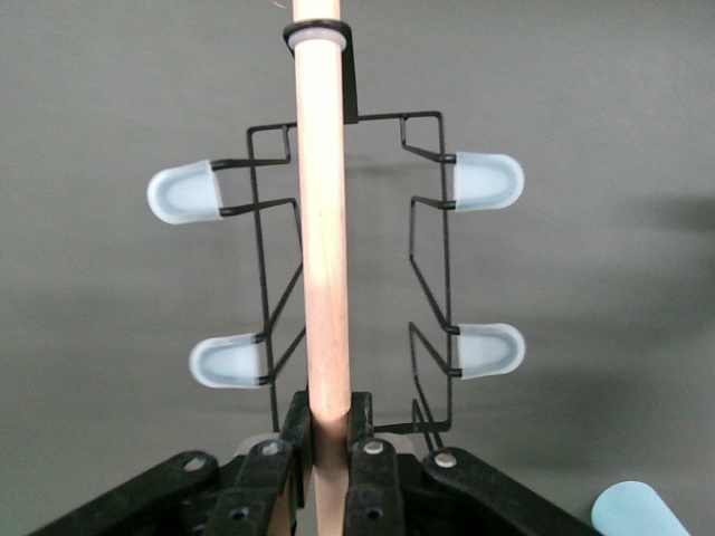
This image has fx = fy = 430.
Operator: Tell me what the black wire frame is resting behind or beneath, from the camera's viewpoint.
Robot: The black wire frame is behind the light wooden rod, which passes in front of it.
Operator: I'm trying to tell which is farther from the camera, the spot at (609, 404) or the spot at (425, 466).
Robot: spot at (609, 404)
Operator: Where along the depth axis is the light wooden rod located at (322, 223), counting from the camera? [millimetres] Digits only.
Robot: 131
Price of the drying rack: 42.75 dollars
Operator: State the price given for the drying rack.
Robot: 42.75 dollars
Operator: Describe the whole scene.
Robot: A light wooden rod runs up the middle of the view, with black gripper jaws on either side of it at the bottom. Behind it is a black wire rack whose prongs end in whitish, translucent caps. The background is plain grey with soft shadows, and a pale blue rounded object shows in the lower right corner.
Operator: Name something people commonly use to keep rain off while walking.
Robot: An umbrella
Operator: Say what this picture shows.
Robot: A black gripper holds a pale wooden rod in front of a black wire rack with translucent pale tips, against a plain grey surface.
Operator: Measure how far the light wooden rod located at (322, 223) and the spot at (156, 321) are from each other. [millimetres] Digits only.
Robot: 337
